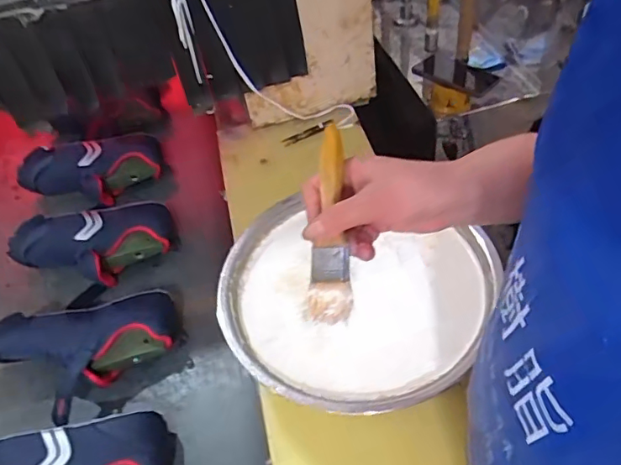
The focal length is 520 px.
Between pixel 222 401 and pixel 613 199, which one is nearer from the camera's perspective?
pixel 613 199

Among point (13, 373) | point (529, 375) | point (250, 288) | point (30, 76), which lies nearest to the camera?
point (529, 375)

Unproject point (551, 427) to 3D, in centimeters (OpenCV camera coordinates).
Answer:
(11.3, 9.2, 24.1)

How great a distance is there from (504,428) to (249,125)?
838 millimetres

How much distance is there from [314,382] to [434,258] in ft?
0.697

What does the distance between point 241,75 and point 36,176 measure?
42.7cm

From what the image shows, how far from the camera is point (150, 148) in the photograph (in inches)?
40.66

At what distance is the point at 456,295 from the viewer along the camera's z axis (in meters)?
0.628

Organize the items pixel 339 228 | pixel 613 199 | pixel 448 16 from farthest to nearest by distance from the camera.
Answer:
pixel 448 16 > pixel 339 228 > pixel 613 199

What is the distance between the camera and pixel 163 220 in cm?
91.7

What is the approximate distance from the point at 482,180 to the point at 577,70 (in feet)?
0.645

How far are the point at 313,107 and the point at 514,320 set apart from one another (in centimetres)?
79.7

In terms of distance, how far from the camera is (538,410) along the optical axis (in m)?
0.251

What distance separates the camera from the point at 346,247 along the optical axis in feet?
1.327

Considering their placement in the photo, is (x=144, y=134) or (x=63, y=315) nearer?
(x=63, y=315)

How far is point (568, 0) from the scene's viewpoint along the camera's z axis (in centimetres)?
91.0

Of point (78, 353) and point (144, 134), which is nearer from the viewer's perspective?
point (78, 353)

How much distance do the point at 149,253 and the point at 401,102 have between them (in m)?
0.679

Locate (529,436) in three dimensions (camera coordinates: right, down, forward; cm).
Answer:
(11.1, 10.3, 26.0)

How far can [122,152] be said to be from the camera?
102.3 centimetres

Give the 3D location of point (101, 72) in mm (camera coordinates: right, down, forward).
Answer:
(-349, -267, 887)

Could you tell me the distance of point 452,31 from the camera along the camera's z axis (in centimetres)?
128.3

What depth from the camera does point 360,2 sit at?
0.883 metres
